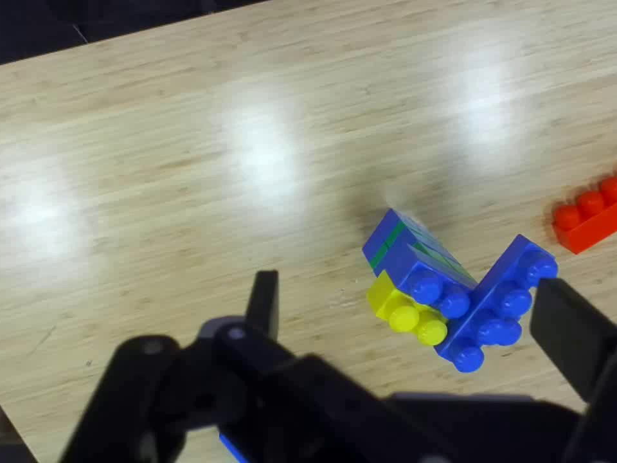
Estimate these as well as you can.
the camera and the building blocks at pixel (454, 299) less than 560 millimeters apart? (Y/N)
Y
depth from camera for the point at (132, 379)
around 97 millimeters
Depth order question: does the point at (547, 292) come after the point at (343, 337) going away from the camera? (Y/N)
N
